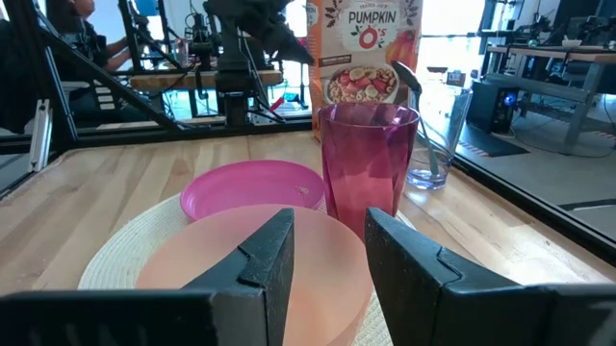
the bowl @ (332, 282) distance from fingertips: 18 centimeters
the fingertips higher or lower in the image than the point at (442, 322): higher
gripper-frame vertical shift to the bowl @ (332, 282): down 13 centimeters
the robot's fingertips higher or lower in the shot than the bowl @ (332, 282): higher
